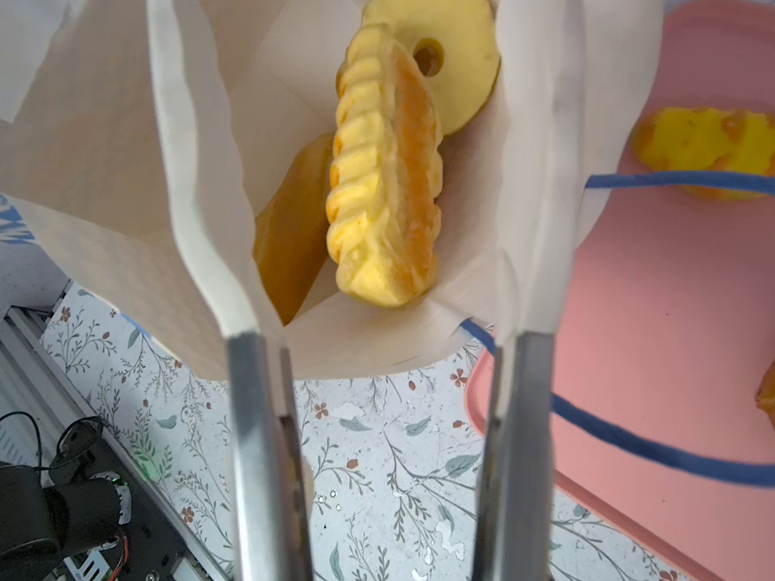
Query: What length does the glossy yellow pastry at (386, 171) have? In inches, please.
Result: 5 in
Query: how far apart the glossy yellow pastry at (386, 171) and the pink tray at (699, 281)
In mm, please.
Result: 262 mm
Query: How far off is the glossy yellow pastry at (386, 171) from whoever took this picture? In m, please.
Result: 0.18 m
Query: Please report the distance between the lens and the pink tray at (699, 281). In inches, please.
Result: 12 in
